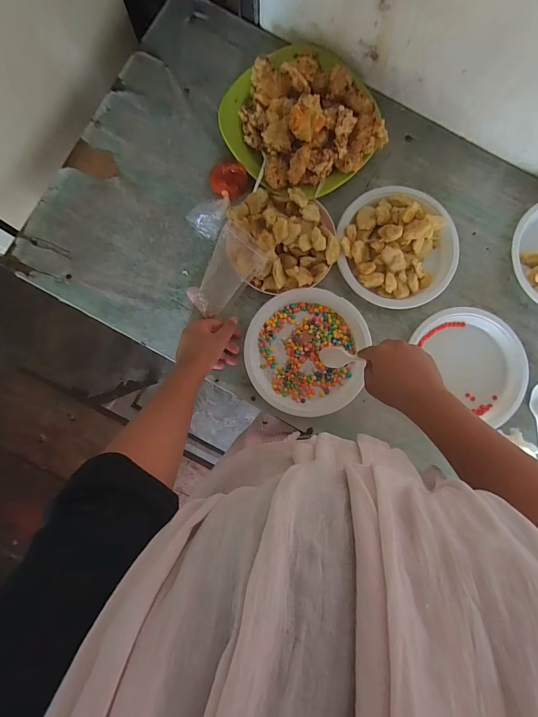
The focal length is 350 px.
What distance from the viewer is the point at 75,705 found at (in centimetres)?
13.7

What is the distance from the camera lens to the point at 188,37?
0.616m

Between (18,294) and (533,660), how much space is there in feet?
5.698

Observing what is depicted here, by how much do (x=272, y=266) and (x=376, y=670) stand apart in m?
0.499

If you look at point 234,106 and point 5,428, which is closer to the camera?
point 234,106

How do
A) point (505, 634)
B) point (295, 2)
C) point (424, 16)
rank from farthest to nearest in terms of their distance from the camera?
point (295, 2) > point (424, 16) > point (505, 634)

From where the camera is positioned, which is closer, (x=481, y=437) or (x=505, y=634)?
(x=505, y=634)

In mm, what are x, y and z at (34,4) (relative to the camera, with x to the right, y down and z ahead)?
(-367, -555, 543)

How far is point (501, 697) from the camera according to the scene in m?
0.138

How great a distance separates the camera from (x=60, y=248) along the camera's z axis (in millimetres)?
584

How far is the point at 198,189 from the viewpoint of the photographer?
0.594 m

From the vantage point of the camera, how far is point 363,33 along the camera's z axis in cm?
54.4

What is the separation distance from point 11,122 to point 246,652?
2.557 ft

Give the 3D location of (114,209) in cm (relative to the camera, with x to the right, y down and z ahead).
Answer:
(-26.2, -25.4, 59.0)

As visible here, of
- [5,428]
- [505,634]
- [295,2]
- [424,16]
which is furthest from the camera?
[5,428]

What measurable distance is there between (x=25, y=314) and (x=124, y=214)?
3.498ft

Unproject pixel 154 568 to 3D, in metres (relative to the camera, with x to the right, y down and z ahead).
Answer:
(-0.069, 0.127, 0.209)

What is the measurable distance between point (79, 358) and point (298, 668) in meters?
1.408

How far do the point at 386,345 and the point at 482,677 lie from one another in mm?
343

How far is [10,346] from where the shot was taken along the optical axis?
1363 mm

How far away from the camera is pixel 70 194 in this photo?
58.6 centimetres

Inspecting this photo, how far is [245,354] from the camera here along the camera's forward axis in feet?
1.834

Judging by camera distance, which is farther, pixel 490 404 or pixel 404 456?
pixel 490 404
